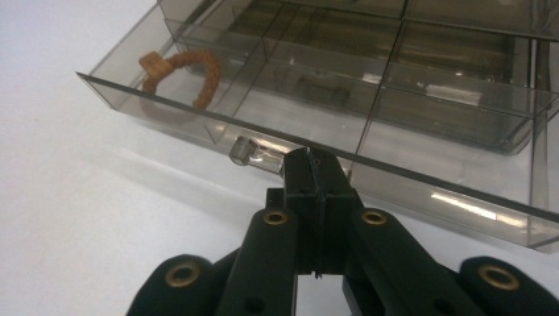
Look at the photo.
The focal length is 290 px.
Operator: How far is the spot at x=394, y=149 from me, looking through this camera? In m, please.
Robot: around 0.178m
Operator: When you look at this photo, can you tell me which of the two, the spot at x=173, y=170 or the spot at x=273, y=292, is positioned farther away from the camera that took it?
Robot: the spot at x=173, y=170
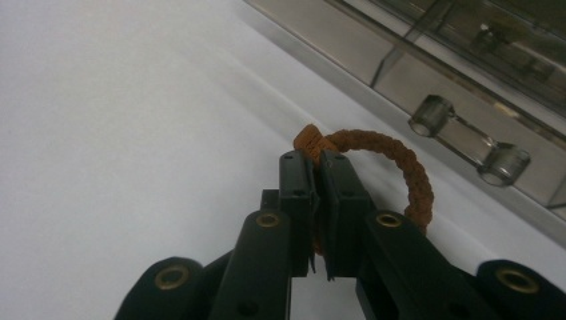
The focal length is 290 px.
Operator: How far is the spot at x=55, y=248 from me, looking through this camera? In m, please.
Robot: around 0.125m
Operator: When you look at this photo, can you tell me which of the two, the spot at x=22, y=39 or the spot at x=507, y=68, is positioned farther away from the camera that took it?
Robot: the spot at x=22, y=39
